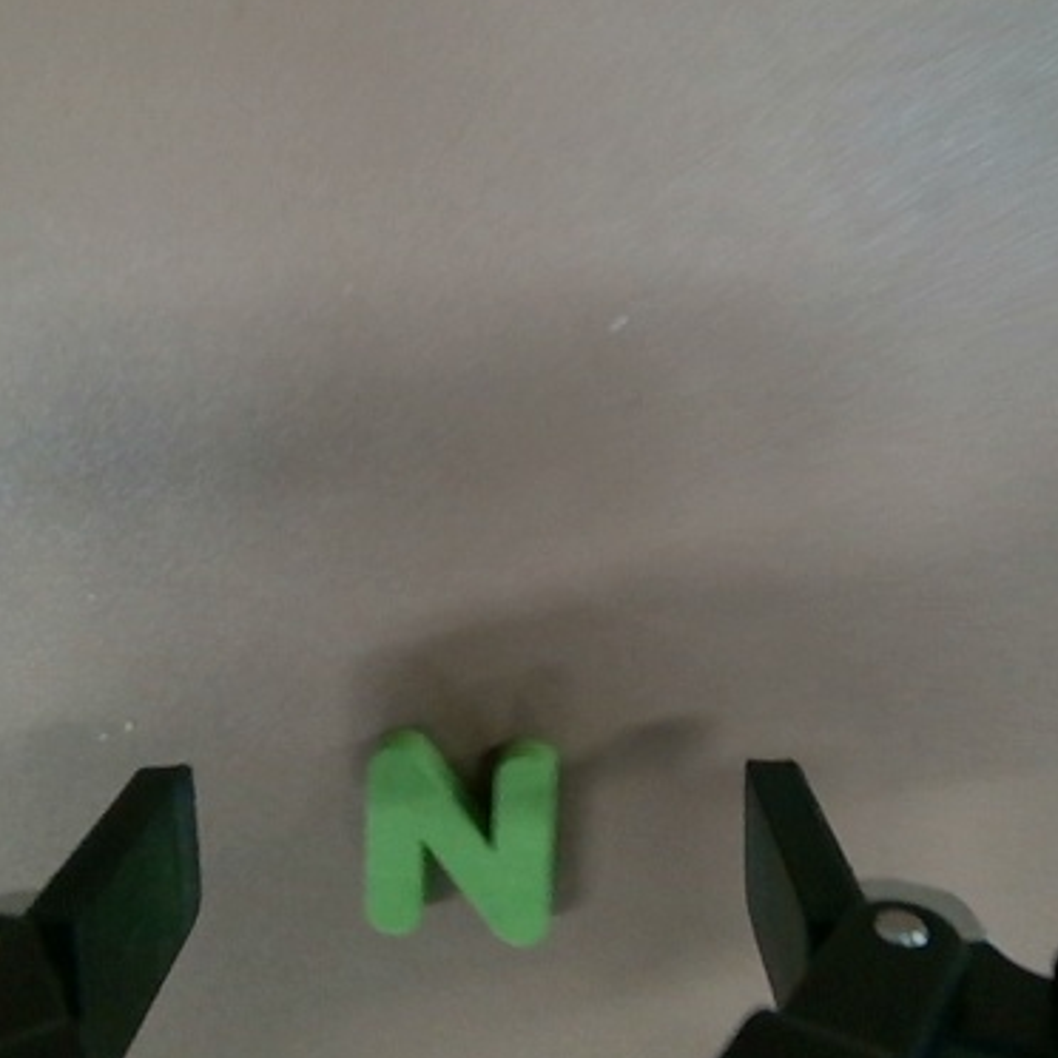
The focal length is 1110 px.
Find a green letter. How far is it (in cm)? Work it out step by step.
Location: (425, 820)
Edges: (368, 833), (552, 843)
Span in the image = sqrt((552 - 368)^2 + (843 - 833)^2) = 184 px
Physical span ≈ 2.9 cm
Depth = focal length * physical span / span in the image = 1110 * 2.9 / 184 = 17.5 cm
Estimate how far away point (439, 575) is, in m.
0.176
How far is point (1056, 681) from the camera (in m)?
0.168
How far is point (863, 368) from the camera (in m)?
0.167
